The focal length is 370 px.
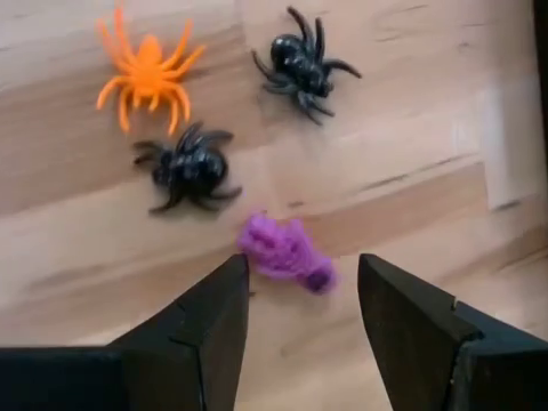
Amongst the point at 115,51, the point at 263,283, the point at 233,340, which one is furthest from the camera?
the point at 263,283

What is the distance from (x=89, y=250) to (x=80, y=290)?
0.013 meters

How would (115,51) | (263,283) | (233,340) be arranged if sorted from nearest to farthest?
(233,340), (115,51), (263,283)

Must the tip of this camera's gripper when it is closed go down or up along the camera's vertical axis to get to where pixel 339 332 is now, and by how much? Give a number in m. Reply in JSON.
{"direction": "down", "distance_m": 0.027}

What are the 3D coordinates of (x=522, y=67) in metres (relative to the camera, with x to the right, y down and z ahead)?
(0.086, -0.048, 0.127)

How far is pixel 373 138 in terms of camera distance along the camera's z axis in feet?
0.400

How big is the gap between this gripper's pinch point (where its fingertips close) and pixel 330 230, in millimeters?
20

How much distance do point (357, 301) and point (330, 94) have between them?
0.072 m

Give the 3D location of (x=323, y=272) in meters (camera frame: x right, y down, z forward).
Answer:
(0.017, 0.022, 0.123)

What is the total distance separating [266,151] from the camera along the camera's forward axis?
11.6 centimetres

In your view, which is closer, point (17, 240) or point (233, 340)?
point (233, 340)

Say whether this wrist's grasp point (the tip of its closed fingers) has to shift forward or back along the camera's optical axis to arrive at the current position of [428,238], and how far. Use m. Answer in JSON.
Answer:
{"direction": "forward", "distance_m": 0.023}

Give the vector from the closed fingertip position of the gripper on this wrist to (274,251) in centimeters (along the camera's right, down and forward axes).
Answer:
(-1.0, -0.4, 0.7)

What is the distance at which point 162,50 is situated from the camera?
0.106m

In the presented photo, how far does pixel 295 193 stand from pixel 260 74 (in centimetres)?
3.8

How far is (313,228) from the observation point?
124 millimetres

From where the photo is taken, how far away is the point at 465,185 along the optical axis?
13.1 cm

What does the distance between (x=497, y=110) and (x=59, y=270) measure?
153mm

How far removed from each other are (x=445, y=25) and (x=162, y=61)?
90 millimetres

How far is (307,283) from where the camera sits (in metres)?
0.123

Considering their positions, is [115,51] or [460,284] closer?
[115,51]

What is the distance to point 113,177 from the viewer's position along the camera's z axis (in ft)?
0.360

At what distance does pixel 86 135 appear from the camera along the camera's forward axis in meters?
0.106

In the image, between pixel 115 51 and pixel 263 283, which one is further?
pixel 263 283

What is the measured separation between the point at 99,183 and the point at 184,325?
6.4cm

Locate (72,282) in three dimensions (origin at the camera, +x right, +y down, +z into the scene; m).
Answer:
(-0.062, 0.024, 0.113)

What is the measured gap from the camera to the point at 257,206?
119 mm
